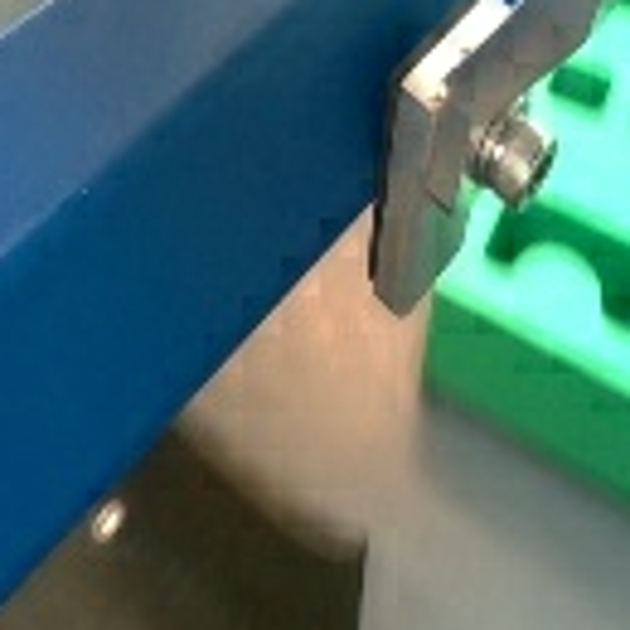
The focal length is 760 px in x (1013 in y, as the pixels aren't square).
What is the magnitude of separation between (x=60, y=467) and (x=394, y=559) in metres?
0.22

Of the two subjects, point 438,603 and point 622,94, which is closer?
point 438,603

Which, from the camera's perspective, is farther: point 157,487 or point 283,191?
point 157,487

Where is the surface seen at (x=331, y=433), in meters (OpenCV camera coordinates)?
(0.007, 0.038, 0.327)

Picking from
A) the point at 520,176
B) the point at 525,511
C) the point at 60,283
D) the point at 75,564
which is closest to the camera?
the point at 60,283

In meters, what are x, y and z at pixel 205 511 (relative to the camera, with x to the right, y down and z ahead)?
(-0.041, 0.055, 0.284)

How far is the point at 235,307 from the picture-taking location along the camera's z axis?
111mm

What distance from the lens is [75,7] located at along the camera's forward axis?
0.338 ft

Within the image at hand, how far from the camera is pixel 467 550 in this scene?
0.30 m

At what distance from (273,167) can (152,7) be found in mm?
24

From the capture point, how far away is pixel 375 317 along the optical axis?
358mm

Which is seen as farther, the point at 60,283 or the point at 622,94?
the point at 622,94

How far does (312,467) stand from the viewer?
1.047 feet

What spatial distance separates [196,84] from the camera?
9.4 centimetres

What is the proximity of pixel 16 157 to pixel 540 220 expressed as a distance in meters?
0.28

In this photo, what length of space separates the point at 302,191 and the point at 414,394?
230mm

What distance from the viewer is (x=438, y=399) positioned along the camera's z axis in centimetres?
33.6

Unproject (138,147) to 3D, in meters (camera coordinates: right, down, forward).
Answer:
(-0.021, -0.015, 0.089)

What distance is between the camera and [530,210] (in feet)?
1.09

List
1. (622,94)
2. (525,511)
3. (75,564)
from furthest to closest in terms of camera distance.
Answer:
(622,94)
(525,511)
(75,564)

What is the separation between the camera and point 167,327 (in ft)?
0.33

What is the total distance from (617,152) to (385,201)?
9.79 inches

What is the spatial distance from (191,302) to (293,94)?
26 mm
